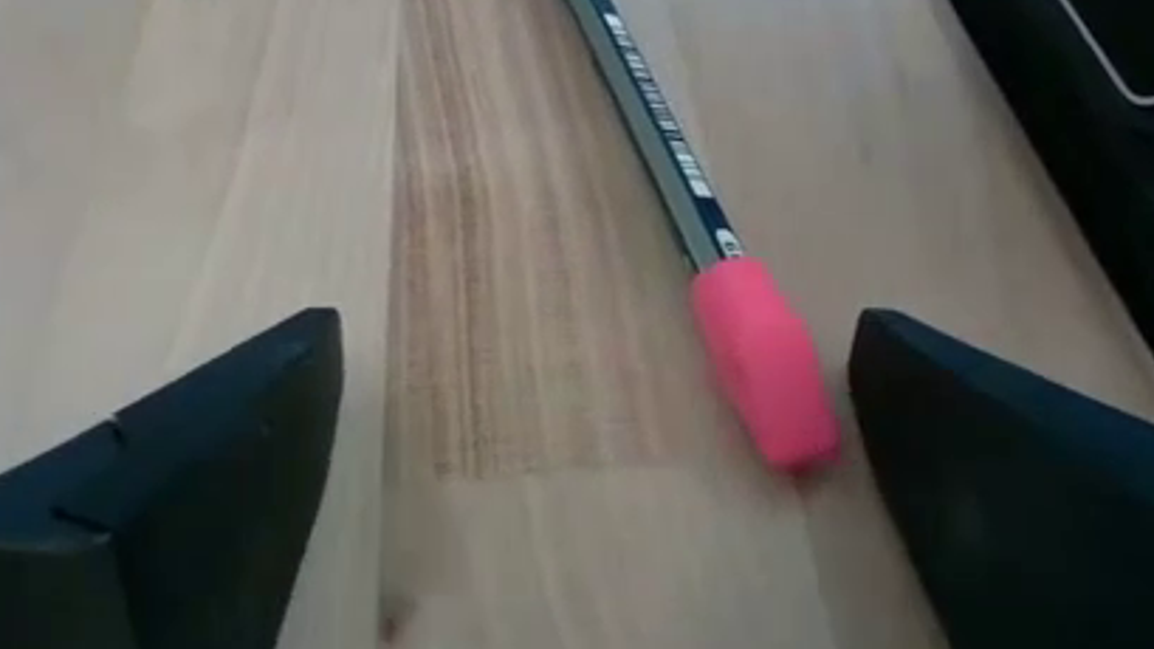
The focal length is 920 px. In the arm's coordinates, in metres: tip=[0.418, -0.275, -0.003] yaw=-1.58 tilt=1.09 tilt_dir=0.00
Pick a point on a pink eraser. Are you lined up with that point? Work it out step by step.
Pink eraser: at (763, 365)
Where the gripper would land if lowered straight down: (593, 397)
Offset right in the picture ≈ 0.020 m
Offset up in the picture ≈ -0.002 m
Picture right, in the arm's axes = (cos(yaw), sin(yaw)) = (cos(-1.58), sin(-1.58)) = (-0.009, -1.000)
Picture up, in the arm's axes = (-sin(yaw), cos(yaw)) = (1.000, -0.009)
Move = offset right · picture right + offset up · picture up = 0.020 · (-0.009, -1.000) + (-0.002) · (1.000, -0.009) = (-0.002, -0.020) m
Goal = tip + move = (0.418, -0.275) + (-0.002, -0.020) = (0.416, -0.295) m
Distance to move = √((-0.002)² + (-0.020)²) = 0.02010 m
Lined up (within 0.02 m)? 0.02010 ≥ 0.02, so no
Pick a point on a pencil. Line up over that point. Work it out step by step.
Pencil: at (605, 29)
Where the gripper would land if lowered straight down: (593, 397)
Offset right in the picture ≈ 0.005 m
Offset up in the picture ≈ 0.061 m
Picture right, in the arm's axes = (cos(yaw), sin(yaw)) = (cos(-1.58), sin(-1.58)) = (-0.009, -1.000)
Picture up, in the arm's axes = (-sin(yaw), cos(yaw)) = (1.000, -0.009)
Move = offset right · picture right + offset up · picture up = 0.005 · (-0.009, -1.000) + 0.061 · (1.000, -0.009) = (0.061, -0.006) m
Goal = tip + move = (0.418, -0.275) + (0.061, -0.006) = (0.479, -0.281) m
Distance to move = √(0.061² + (-0.006)²) = 0.061 m
Lined up before moving (within 0.02 m)? 0.061 ≥ 0.02, so no
